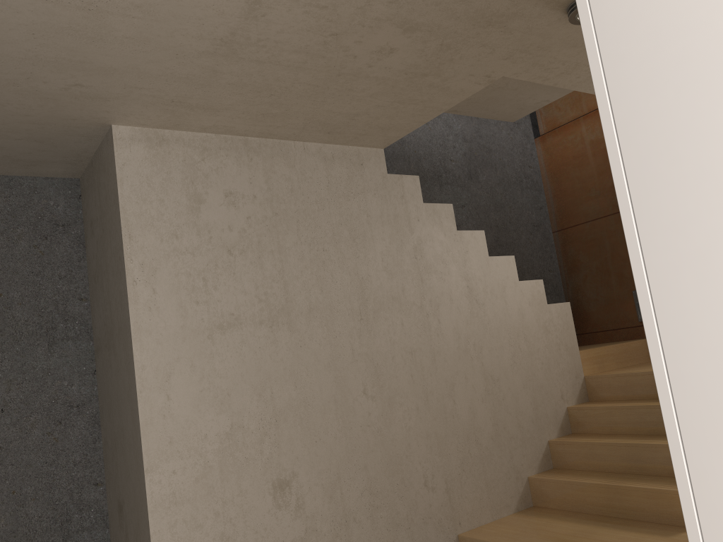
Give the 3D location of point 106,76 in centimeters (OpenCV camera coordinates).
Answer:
(-102, -78, 250)

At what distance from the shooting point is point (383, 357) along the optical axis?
3.55m

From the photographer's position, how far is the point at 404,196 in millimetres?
3878

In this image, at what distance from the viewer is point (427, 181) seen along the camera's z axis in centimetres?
512

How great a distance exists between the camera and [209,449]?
9.53 feet

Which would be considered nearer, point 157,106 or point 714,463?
point 714,463

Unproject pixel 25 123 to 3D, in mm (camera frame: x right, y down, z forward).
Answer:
(-1505, -662, 2801)

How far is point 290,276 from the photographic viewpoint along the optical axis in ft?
10.9

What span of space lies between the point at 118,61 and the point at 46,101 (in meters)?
0.47

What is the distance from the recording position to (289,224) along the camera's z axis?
3382 millimetres

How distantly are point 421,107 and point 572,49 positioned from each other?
79cm

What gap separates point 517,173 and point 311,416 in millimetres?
3478

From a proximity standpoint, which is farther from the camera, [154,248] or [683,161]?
[154,248]

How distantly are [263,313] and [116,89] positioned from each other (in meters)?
1.25

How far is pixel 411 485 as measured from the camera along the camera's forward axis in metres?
3.49

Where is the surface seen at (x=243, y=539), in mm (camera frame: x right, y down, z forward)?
(-546, 1248, 2910)

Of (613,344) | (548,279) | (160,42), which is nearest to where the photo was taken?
(160,42)

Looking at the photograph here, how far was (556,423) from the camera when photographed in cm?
424

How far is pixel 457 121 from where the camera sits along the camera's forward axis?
17.9 feet

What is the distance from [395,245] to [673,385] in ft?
9.57

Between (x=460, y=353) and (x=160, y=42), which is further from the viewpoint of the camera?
(x=460, y=353)

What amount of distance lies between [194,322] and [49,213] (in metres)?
1.20

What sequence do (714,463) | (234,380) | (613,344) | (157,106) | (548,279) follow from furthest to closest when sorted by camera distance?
1. (548,279)
2. (613,344)
3. (234,380)
4. (157,106)
5. (714,463)
